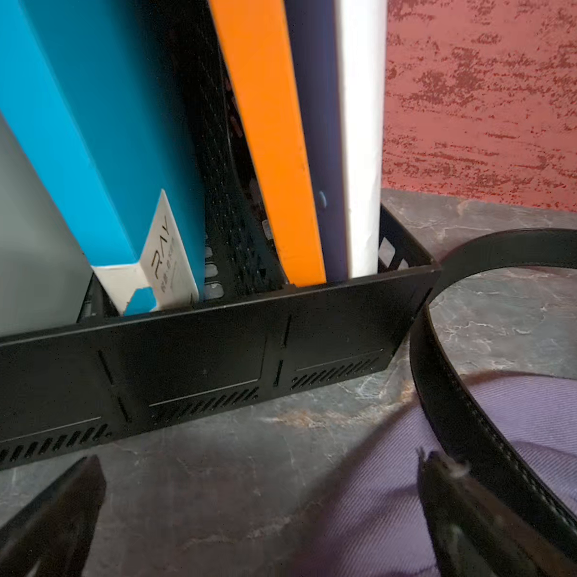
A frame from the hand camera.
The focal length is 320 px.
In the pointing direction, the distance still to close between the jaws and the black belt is 5.2 centimeters.
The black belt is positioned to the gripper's right.
